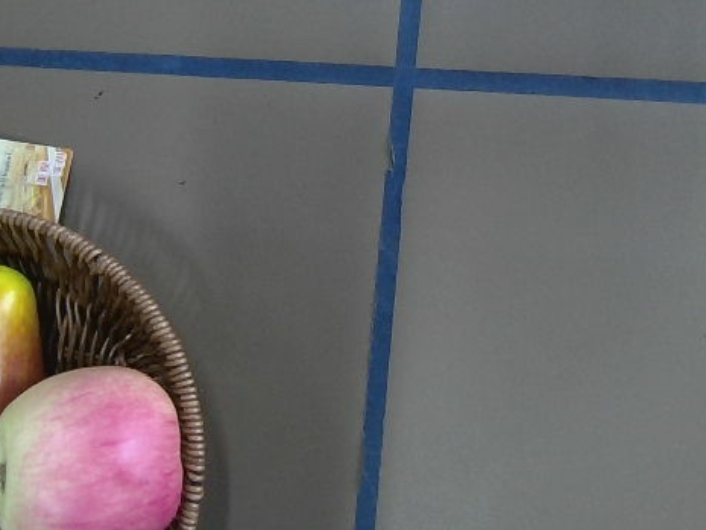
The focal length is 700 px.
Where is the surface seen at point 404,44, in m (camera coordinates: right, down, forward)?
(0.025, -0.108, 0.341)

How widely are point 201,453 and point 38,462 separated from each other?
0.226 ft

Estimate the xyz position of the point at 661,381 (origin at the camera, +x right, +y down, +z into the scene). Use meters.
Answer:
(0.145, 0.055, 0.329)

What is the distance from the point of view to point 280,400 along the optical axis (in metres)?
0.359

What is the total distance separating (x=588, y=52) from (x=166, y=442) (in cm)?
26.0

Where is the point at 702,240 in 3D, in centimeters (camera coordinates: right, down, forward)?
(16.3, -1.1, 32.3)

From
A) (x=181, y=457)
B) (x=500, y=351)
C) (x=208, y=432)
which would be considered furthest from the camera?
(x=208, y=432)

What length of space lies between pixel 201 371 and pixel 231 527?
81 mm

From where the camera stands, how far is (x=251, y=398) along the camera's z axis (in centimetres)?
36.1

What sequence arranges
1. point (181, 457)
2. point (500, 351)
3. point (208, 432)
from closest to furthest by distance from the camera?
point (181, 457), point (500, 351), point (208, 432)

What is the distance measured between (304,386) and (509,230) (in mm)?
128

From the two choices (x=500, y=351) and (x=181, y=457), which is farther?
(x=500, y=351)

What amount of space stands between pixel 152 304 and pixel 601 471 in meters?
0.225

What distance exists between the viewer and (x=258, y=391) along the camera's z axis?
360 mm

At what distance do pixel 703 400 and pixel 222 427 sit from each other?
23.4cm

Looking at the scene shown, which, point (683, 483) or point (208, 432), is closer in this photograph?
point (683, 483)

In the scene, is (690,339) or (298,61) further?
(298,61)

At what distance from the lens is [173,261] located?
0.364 m

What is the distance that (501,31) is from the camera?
13.09 inches

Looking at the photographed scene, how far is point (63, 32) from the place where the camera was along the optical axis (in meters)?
0.369

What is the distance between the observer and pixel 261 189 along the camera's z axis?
0.355 metres

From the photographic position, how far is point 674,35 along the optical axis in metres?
0.320

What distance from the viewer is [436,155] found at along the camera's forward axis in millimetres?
341
